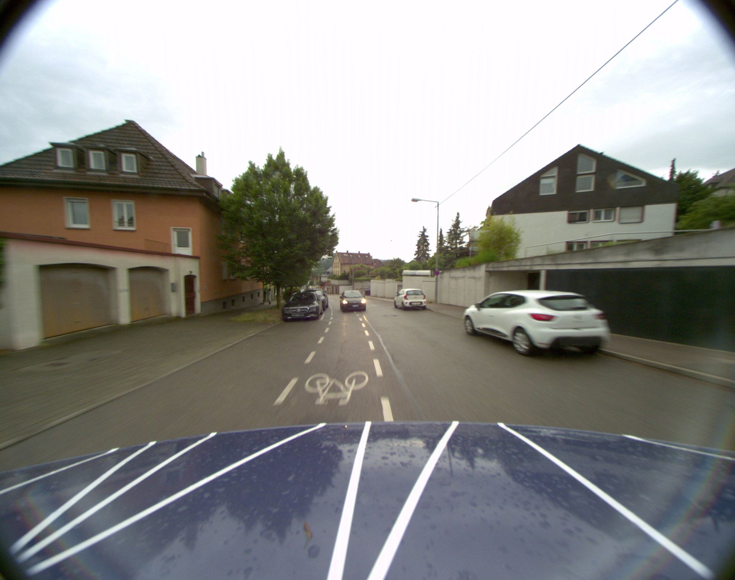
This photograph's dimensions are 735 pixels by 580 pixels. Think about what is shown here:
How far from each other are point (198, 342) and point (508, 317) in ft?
30.1

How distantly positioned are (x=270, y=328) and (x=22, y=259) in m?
7.10

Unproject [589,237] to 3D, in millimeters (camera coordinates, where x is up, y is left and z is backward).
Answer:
(4504, -17805, -20874)

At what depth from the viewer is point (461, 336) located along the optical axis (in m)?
8.98

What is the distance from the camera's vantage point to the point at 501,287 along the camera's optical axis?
15.2 meters

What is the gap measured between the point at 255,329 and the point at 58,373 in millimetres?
5938

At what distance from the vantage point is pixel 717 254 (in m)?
5.67

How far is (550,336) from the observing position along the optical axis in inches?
206

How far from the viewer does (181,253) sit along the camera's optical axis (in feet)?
45.1

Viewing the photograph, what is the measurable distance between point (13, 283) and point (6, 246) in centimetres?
87

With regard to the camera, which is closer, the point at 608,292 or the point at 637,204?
the point at 608,292

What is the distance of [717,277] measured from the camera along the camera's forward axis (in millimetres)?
5712

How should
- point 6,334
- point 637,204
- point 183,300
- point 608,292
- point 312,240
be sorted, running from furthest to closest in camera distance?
point 637,204 > point 312,240 > point 183,300 > point 608,292 > point 6,334

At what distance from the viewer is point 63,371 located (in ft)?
18.1

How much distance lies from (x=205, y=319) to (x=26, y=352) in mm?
6985

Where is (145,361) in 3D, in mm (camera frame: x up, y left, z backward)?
(-1672, 5441, -6280)

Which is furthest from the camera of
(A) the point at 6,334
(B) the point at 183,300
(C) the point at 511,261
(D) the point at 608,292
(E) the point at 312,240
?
(E) the point at 312,240

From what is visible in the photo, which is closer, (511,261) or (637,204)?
(511,261)

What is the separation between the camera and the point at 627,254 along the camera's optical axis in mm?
7533

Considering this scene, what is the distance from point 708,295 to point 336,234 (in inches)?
626

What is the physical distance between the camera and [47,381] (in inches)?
194

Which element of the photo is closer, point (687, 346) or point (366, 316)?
point (687, 346)

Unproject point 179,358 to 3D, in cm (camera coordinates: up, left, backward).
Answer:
(-167, 486, -662)
